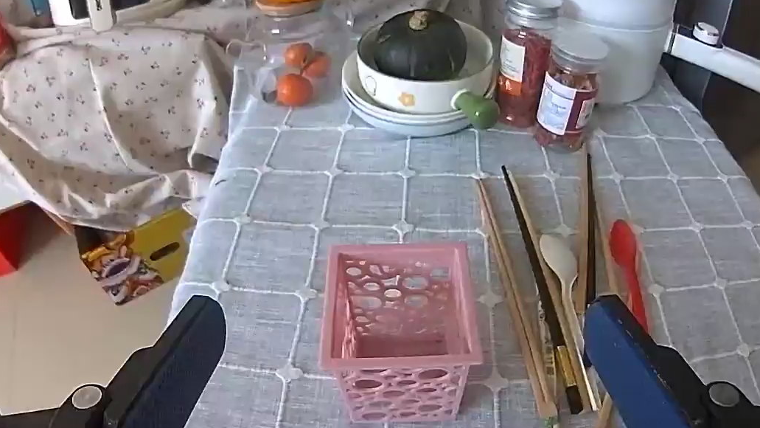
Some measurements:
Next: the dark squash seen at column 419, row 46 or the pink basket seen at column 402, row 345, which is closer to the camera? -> The pink basket.
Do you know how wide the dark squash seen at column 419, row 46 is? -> 10.0 cm.
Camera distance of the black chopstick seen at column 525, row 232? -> 37.9 cm.
